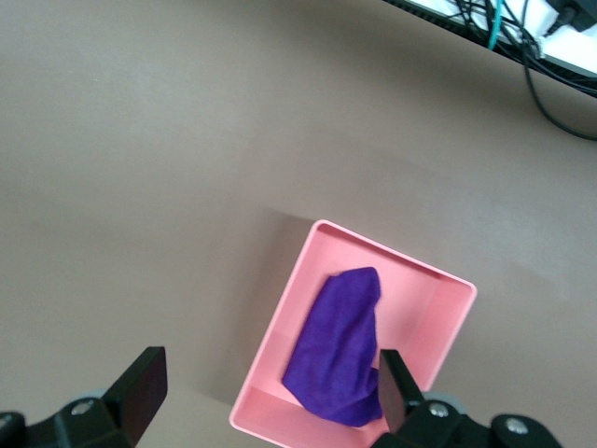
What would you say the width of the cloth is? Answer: It measures about 5 inches.
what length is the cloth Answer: Somewhere around 9 inches.
